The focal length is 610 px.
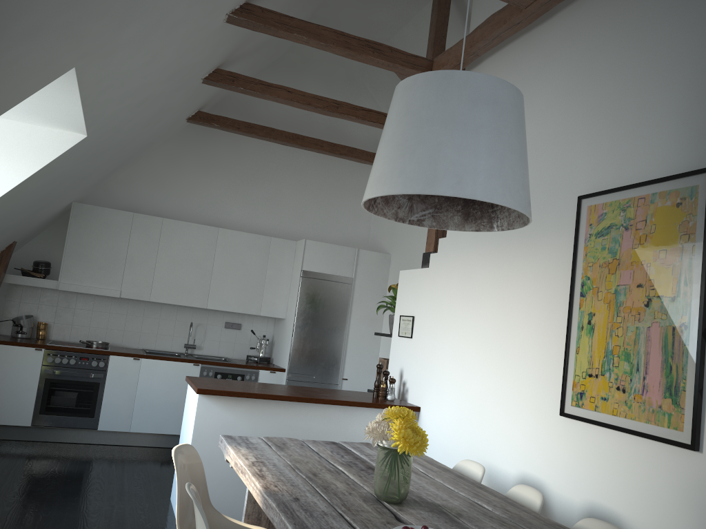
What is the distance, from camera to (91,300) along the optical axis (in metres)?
6.69

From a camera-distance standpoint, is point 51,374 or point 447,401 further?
point 51,374

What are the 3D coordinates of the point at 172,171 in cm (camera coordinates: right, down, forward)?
(-209, -107, 708)

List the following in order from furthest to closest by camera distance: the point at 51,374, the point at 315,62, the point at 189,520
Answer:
1. the point at 315,62
2. the point at 51,374
3. the point at 189,520

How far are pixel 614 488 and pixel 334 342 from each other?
14.0ft

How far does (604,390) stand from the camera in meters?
2.95

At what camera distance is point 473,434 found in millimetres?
3948

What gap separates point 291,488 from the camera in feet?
7.94

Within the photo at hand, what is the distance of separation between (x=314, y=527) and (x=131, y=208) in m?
5.65

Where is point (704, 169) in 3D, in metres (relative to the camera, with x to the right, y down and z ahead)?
(1.50, -0.40, 2.61)

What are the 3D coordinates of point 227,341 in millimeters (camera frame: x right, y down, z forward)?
(-1474, 905, 7201)

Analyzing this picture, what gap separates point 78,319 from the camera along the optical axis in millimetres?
6637

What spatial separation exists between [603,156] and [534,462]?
1.70m

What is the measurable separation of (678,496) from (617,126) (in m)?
1.80

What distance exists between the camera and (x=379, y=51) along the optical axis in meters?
4.66

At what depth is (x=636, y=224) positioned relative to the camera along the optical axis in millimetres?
2918

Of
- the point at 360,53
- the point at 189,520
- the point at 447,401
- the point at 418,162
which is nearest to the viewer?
the point at 418,162

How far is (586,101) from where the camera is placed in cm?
344

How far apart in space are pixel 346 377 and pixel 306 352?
0.57 metres

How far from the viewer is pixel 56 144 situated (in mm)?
4397

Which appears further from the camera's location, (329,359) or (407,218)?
(329,359)

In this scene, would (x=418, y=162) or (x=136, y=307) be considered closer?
(x=418, y=162)

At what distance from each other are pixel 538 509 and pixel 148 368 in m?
4.49
